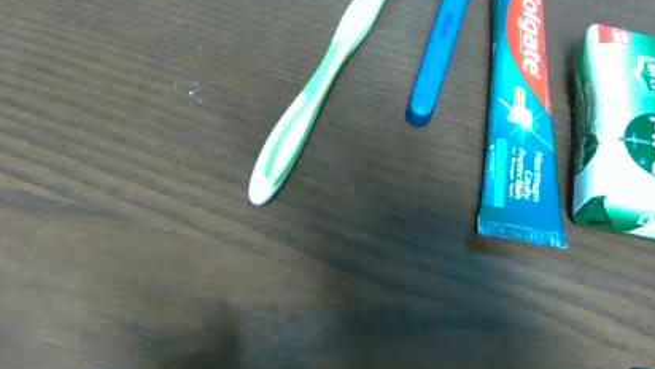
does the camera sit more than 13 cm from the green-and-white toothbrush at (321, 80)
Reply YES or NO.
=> YES
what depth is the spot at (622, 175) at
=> 17.6 cm
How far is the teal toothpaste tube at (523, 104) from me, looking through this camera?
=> 20.0 cm
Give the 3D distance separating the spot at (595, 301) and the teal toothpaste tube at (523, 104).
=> 7.9 cm
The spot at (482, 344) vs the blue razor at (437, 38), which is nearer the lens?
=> The spot at (482, 344)
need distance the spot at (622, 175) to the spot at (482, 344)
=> 7.7 cm
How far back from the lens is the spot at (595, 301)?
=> 18.1 cm
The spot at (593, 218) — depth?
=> 18.4 cm
